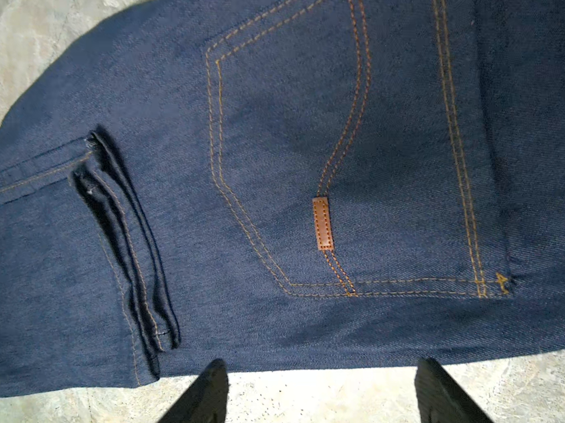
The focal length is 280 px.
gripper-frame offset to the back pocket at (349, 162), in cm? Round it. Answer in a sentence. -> The TCP reaches the back pocket at (349, 162) after a tool-frame translation of 2 cm right, 5 cm up and 8 cm forward.
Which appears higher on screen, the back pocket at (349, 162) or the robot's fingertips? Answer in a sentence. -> The back pocket at (349, 162) is higher in the 2D image.
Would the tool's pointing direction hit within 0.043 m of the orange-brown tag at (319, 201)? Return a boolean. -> true
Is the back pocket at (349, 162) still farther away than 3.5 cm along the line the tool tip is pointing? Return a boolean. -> true
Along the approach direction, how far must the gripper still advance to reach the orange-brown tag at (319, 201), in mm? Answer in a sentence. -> The approach depth from the fingertips to the orange-brown tag at (319, 201) is about 83 mm.
